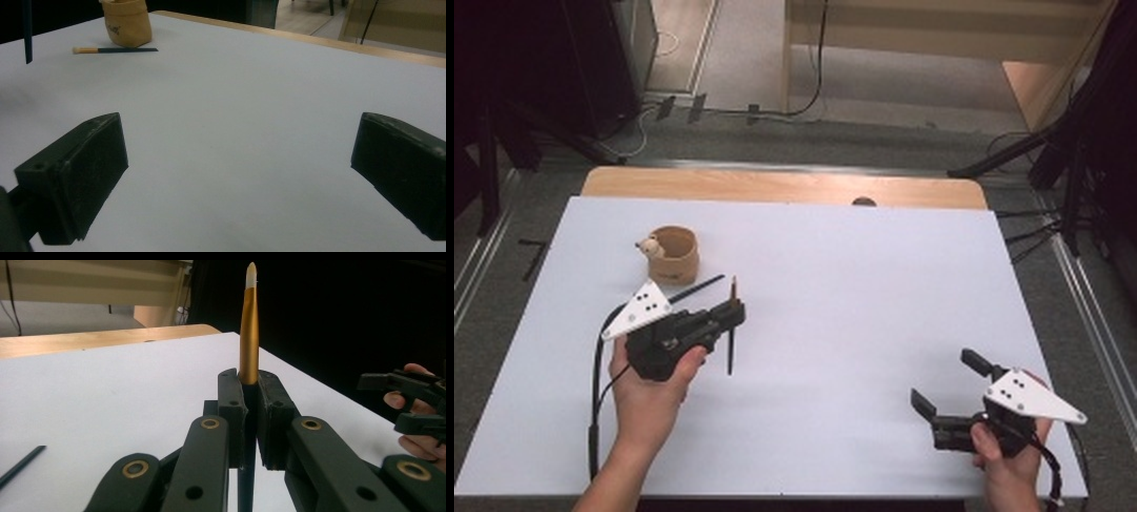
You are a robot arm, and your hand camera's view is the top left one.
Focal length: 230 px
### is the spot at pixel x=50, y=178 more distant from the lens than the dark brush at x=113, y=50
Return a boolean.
false

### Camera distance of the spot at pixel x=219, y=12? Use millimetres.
The camera is 1477 millimetres from the spot at pixel x=219, y=12.

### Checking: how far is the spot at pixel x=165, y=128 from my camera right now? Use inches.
It's 9.7 inches away.

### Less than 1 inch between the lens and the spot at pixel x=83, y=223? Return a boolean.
false

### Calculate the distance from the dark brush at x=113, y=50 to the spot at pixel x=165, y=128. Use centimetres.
About 25.2 centimetres apart.

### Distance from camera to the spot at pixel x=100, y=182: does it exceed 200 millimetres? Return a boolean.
false

